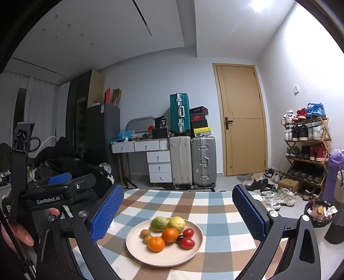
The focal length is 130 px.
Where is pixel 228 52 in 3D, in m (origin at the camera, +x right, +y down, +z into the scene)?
(1.047, -2.007, 2.050)

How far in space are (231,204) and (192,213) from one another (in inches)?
6.76

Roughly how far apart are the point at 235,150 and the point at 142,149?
170.4 cm

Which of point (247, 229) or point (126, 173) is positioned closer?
point (247, 229)

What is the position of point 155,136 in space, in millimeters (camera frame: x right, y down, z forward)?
(-346, -196, 2036)

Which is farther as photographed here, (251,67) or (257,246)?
(251,67)

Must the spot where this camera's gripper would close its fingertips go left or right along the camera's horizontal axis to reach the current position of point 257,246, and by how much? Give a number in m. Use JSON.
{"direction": "right", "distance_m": 0.196}

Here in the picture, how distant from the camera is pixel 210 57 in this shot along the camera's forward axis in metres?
2.284

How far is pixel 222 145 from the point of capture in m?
2.403

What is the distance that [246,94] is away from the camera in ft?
7.469

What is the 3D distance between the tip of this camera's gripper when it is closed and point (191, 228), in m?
0.257

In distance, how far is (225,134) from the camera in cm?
238.1

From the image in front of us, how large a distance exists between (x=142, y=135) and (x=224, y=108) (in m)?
1.592

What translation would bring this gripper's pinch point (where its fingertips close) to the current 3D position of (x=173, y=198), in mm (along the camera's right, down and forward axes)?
(-25, 196, 468)

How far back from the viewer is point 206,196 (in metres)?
0.592

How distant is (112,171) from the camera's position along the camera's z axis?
2.076m

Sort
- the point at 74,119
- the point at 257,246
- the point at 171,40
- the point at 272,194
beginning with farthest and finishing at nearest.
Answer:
the point at 74,119
the point at 171,40
the point at 272,194
the point at 257,246

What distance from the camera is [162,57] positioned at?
2.373 metres

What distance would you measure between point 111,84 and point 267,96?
11.420ft

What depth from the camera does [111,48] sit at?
180.1 cm

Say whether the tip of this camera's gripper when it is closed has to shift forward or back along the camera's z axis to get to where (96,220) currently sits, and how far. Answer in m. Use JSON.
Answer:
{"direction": "back", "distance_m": 0.068}

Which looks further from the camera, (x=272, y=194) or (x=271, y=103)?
(x=271, y=103)

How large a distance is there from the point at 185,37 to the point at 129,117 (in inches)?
80.13

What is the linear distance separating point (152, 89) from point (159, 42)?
1.034 m

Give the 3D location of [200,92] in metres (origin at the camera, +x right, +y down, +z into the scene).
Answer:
(0.421, -1.098, 2.363)

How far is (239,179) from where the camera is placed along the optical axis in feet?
7.034

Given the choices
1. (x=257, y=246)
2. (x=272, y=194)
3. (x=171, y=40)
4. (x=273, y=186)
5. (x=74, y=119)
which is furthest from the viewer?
(x=74, y=119)
